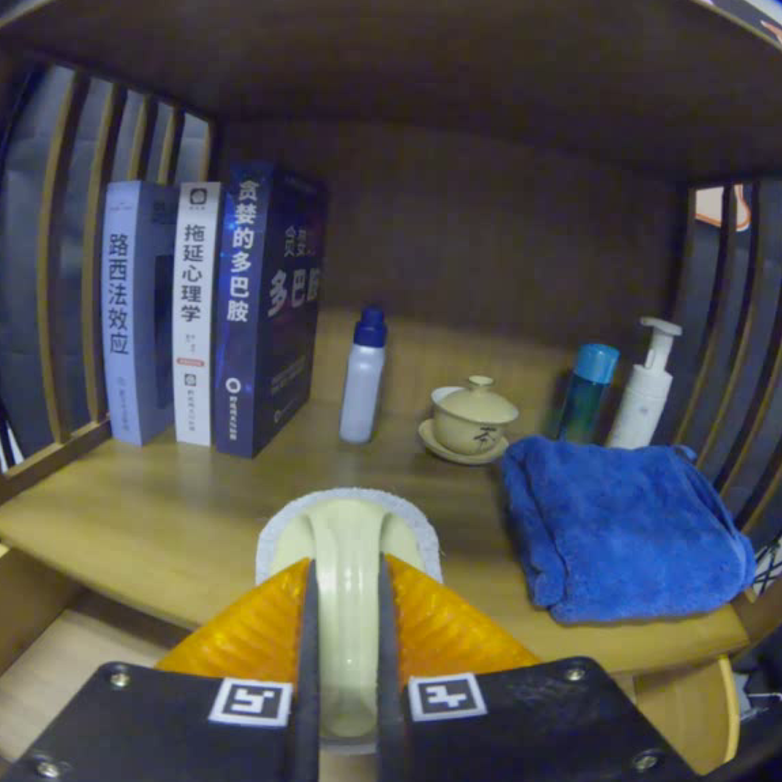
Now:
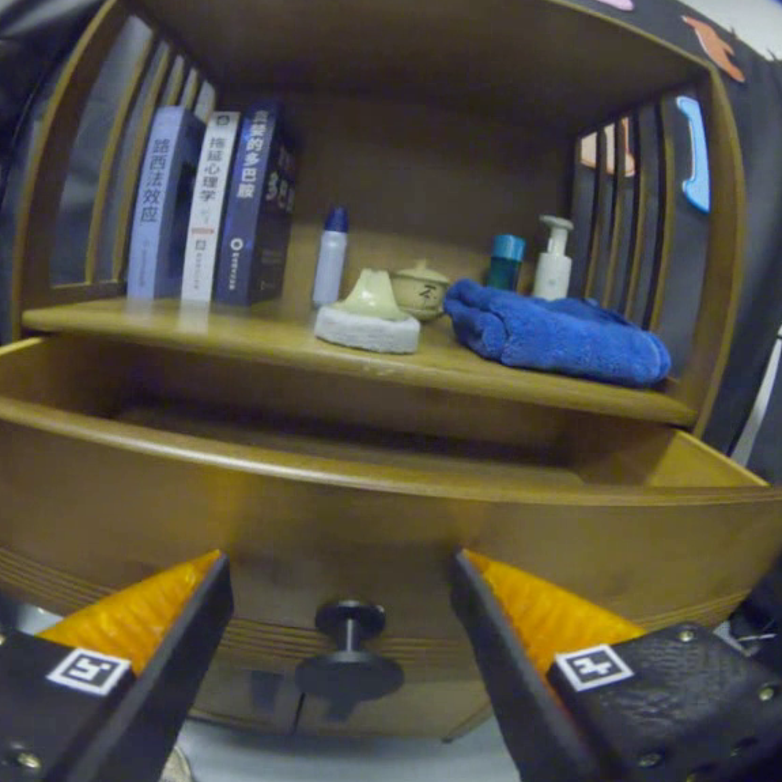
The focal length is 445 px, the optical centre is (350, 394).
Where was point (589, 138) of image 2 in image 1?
[711, 191]
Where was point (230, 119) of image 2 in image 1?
[208, 194]
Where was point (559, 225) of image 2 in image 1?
[664, 330]
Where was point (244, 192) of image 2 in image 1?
[235, 313]
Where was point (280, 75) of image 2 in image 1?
[289, 103]
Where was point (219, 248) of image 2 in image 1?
[213, 388]
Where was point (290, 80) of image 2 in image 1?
[305, 108]
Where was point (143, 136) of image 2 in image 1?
[93, 229]
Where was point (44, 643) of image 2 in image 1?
on the gripper
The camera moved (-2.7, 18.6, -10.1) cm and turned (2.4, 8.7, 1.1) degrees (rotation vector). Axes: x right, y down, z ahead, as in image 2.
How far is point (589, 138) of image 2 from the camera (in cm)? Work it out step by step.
Same point in image 1: (711, 191)
Lens distortion: too large to triangulate
Estimated depth ≈ 47.3 cm
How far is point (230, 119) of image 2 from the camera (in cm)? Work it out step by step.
Same point in image 1: (208, 194)
Lens distortion: too large to triangulate
Estimated depth ≈ 39.1 cm
